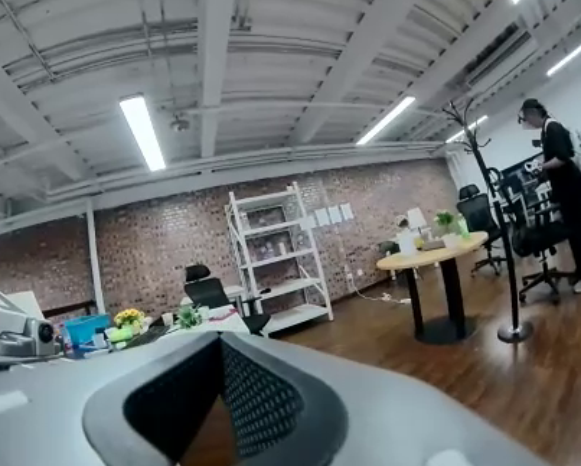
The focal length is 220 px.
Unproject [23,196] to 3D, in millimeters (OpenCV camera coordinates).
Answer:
(-4431, -602, 1914)

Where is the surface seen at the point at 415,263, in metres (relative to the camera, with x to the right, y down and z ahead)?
(0.948, 0.225, 1.642)

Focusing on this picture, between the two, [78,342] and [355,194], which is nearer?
[78,342]

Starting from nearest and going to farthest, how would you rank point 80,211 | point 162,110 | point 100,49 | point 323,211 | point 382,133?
point 100,49 → point 162,110 → point 80,211 → point 323,211 → point 382,133

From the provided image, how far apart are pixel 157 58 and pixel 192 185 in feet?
6.707

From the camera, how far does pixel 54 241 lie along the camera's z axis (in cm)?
216.2

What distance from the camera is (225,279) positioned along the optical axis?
3.189 m

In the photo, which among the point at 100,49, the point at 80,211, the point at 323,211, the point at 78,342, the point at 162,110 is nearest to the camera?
the point at 78,342

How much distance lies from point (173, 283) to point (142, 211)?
1254mm

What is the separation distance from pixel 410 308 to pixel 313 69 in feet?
10.257

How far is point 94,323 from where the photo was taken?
1.057 meters

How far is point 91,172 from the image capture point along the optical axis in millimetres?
2360

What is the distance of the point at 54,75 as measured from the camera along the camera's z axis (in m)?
0.894

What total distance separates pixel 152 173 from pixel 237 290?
2084mm

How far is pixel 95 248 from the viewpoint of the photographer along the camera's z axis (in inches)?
92.85

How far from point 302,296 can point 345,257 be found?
3.555 feet

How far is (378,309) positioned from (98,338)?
10.389 ft

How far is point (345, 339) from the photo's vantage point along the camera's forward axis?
2.356 m

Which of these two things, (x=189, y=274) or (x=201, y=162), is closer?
(x=189, y=274)

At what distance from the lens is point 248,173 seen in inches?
141.97

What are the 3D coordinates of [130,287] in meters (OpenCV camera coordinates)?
(-2.282, 0.853, 2.584)

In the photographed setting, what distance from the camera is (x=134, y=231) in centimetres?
274.9

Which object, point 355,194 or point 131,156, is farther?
point 355,194
